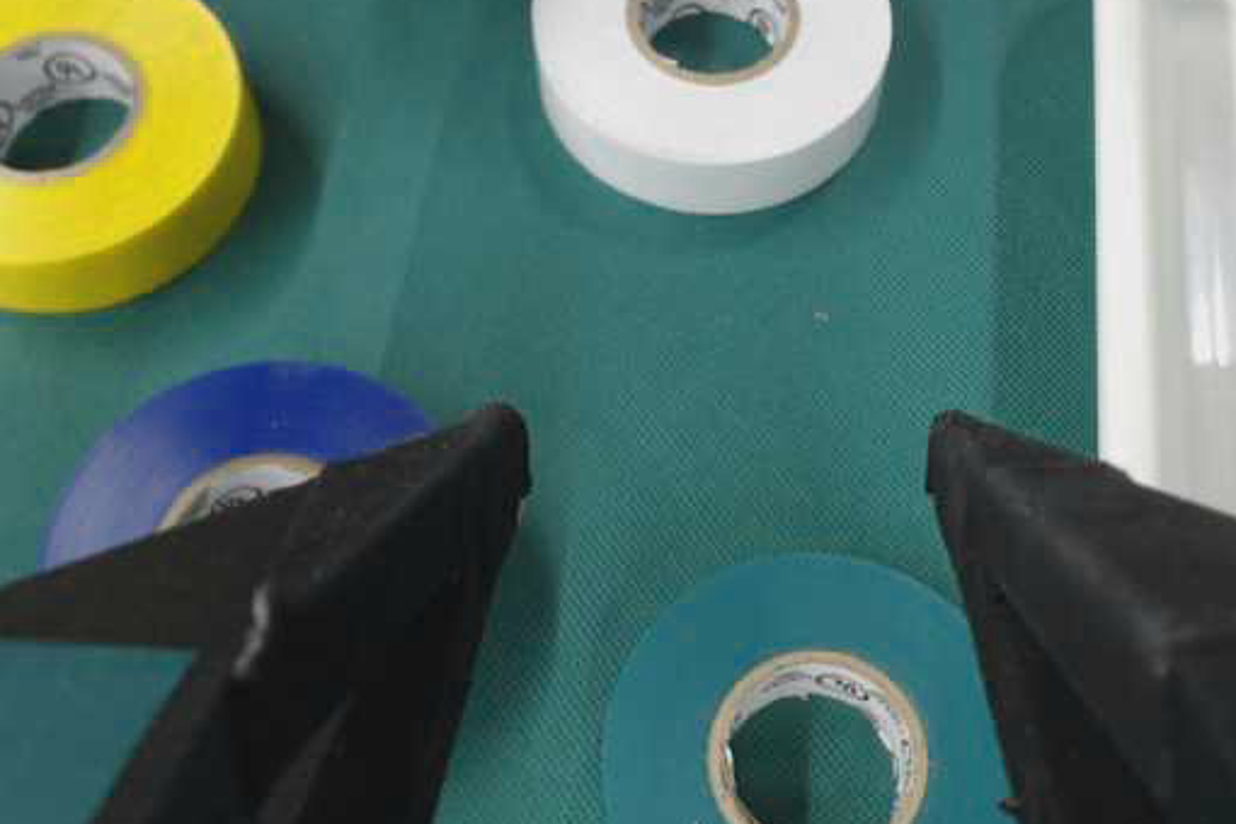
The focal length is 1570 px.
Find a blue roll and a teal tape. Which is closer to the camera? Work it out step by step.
Blue roll: pixel (236, 432), depth ≈ 28.3 cm
Teal tape: pixel (76, 704), depth ≈ 8.0 cm
Depths: 8.0 < 28.3
Closer: teal tape
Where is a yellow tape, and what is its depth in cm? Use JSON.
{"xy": [98, 231], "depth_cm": 29.9}
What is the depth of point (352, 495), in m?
0.12
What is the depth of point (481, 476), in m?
0.13
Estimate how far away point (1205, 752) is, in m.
0.09
